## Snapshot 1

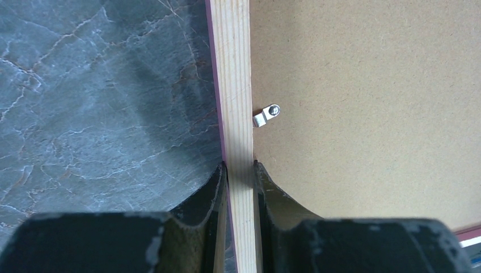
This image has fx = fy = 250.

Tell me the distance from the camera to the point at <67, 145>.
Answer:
approximately 128 mm
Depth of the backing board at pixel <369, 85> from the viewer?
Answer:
approximately 149 mm
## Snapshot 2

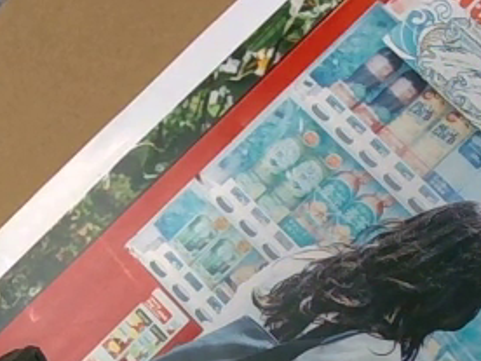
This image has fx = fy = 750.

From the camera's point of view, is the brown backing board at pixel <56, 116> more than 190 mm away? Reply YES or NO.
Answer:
YES
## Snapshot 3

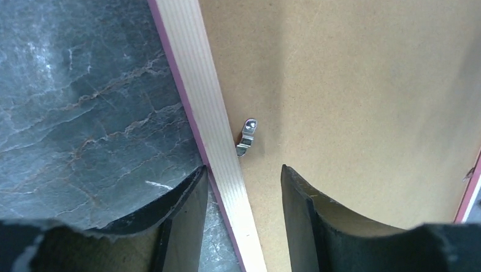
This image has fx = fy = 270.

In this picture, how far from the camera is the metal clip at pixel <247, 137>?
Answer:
approximately 156 mm
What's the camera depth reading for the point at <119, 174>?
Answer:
approximately 137 mm
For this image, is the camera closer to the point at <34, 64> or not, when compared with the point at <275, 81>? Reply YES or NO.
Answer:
YES
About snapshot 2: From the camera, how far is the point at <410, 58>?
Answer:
approximately 285 mm
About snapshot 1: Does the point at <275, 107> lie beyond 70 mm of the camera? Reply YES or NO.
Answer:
YES
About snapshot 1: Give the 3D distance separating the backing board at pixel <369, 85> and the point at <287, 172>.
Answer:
approximately 76 mm
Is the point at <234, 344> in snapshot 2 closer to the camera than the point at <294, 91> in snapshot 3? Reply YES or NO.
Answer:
NO
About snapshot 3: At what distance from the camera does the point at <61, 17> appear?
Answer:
approximately 101 mm
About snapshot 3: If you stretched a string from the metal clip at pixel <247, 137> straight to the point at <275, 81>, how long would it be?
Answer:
approximately 36 mm
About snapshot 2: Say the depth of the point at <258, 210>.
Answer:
approximately 278 mm
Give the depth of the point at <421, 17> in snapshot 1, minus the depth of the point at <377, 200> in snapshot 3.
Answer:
-122 mm
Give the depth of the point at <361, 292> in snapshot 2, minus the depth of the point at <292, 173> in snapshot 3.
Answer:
137 mm
